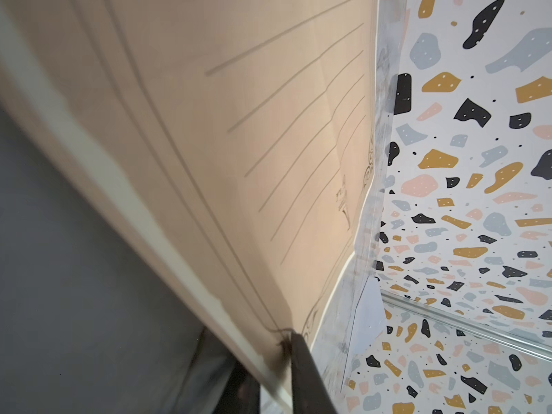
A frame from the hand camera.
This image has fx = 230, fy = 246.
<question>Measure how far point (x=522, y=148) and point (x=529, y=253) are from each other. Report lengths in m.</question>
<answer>0.242 m</answer>
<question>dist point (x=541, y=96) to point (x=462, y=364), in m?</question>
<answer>0.703 m</answer>
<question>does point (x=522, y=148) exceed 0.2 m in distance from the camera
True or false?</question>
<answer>true</answer>
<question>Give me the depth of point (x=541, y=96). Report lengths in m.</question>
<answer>0.280 m</answer>
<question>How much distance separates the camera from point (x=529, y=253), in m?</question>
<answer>0.440 m</answer>
